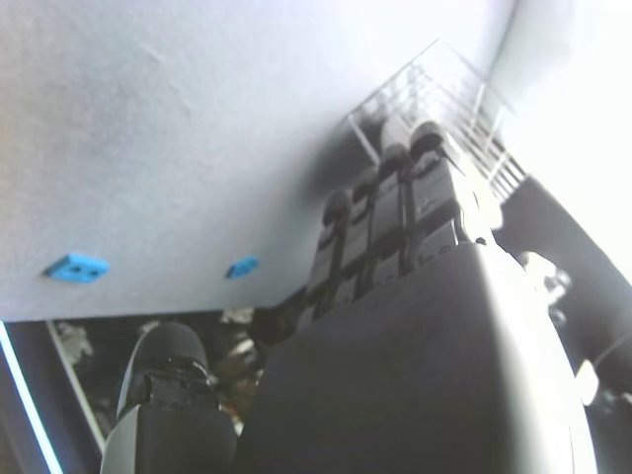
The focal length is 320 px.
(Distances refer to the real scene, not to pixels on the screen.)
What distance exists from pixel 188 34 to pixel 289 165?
0.628 feet

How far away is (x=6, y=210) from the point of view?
0.206 metres

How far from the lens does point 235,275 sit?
22.03 inches

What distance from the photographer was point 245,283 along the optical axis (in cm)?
63.2

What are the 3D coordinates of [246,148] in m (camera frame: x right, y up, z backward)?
(-0.085, 0.097, -0.302)

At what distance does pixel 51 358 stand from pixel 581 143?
0.882 metres

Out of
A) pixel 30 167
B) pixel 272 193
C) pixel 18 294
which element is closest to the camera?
pixel 30 167

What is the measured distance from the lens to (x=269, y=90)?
259 millimetres

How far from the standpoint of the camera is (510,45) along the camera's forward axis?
423 mm

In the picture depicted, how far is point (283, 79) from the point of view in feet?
0.849

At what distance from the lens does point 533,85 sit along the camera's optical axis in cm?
44.2

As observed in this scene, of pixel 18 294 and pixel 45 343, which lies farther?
pixel 45 343

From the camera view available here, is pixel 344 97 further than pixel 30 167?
Yes

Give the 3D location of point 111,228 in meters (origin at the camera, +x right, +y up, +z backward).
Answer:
(-0.196, 0.021, -0.280)

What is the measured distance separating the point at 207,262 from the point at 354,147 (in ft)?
0.830

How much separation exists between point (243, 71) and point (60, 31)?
0.349 ft

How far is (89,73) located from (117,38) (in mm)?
25

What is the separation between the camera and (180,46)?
0.188 m

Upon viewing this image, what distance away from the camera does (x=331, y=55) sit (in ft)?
0.880

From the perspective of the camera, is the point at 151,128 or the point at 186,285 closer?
the point at 151,128

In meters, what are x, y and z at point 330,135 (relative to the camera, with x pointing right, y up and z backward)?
(-0.009, 0.133, -0.369)

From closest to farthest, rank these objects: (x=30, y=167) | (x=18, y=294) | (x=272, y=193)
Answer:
(x=30, y=167), (x=18, y=294), (x=272, y=193)

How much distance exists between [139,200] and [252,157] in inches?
4.19
